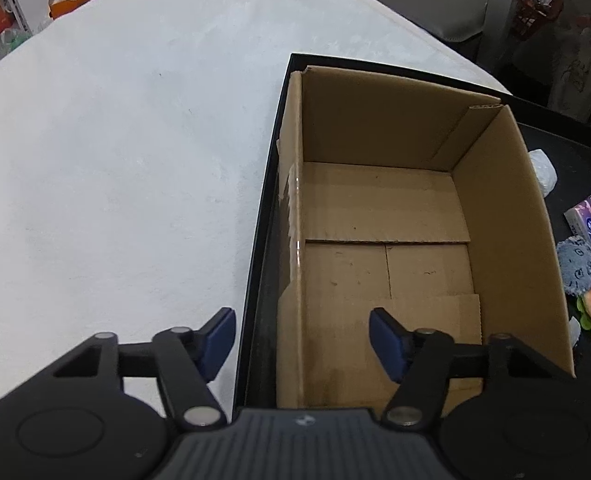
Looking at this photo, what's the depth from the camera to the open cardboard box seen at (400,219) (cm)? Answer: Roughly 25.8 centimetres
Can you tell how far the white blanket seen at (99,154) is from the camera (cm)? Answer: Roughly 28.5 centimetres
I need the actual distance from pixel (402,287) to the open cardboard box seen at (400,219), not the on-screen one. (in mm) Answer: Roughly 53 millimetres
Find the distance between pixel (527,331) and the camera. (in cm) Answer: Roughly 17.9 centimetres
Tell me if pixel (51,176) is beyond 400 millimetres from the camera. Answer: No
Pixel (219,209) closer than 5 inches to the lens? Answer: No
